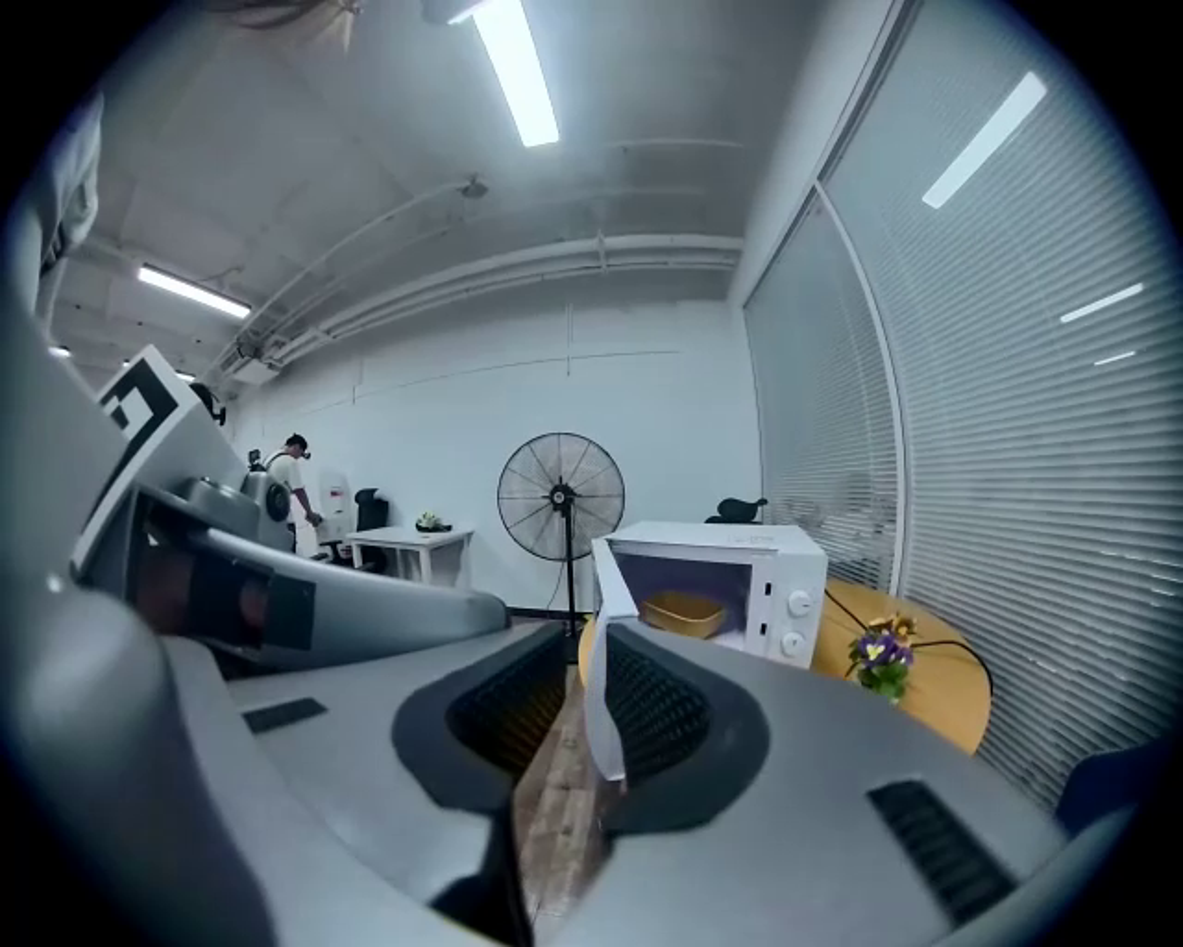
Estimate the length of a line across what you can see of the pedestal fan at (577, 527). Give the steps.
Actual size ≈ 65.3 cm
Edges: (532, 552), (623, 503)
Size in pixels = √((623 - 532)² + (552 - 503)²) = 103 px
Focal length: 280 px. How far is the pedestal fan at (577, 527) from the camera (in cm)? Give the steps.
Distance from the camera = focal length · actual size / size in pixels = 280 · 65.3 / 103 = 177.5 cm
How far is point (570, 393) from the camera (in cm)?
209.3
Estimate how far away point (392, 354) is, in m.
2.343
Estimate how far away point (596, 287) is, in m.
2.066
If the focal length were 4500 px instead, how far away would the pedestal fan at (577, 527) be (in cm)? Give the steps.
Distance from the camera = focal length · actual size / size in pixels = 4500 · 65.3 / 103 = 2852.9 cm
